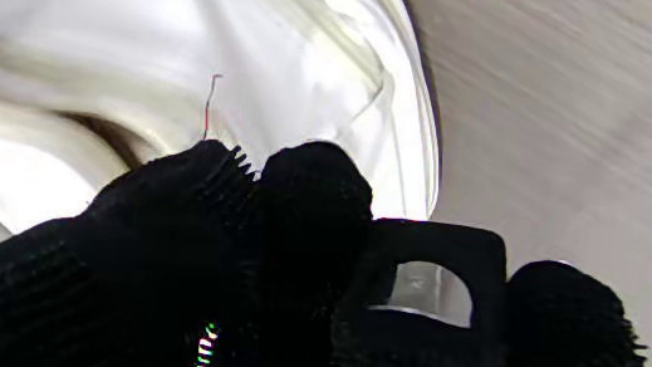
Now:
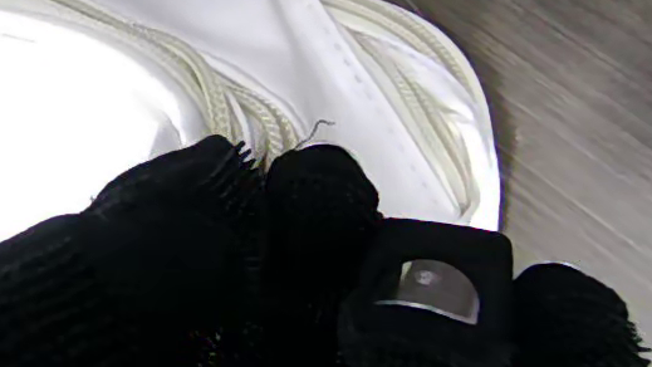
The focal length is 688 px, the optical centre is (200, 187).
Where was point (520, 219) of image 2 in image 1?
[447, 86]
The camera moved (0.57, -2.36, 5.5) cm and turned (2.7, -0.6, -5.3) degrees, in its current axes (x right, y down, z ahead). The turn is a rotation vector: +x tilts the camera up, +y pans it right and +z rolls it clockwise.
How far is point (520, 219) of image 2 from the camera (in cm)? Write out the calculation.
Same point in image 1: (447, 86)
Lens distortion: small
With the camera's turn undone = (447, 86) rotated by (-2.7, 0.6, 5.3) degrees = (461, 142)
Parallax in y = 142 - 219 = -77 px
Pixels from centre = 142 - 187 = -45 px
Depth = (focal length * move down - pixels from centre * move ahead) / parallax = (688 * (-2.36) - (-45) * 5.5) / (-77) = (-1623.68 - (-247.5)) / (-77) = -1376.18 / (-77) = 17.9 cm
